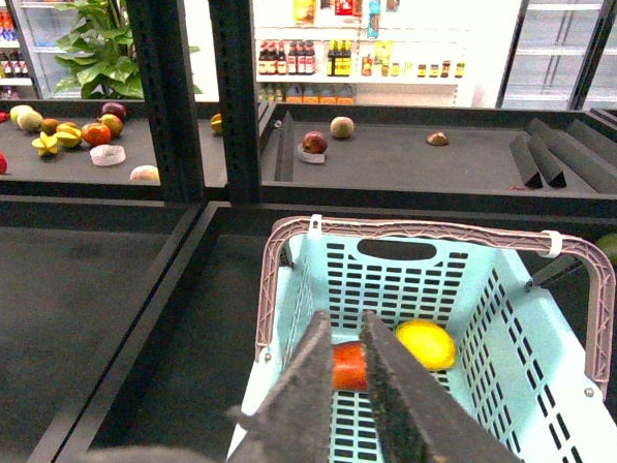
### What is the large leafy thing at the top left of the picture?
It is a green plant with broad leaves.

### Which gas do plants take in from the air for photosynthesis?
Carbon dioxide

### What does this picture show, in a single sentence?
A blurry gripper reaches over a pale basket holding an orange item and a yellow item, with dark produce displays and stocked shelves behind it.

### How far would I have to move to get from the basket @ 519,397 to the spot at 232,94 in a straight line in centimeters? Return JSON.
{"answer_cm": 68.1}

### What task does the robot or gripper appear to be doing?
Moving produce into or out of a basket

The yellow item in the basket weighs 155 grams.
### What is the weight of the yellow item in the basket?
155 grams

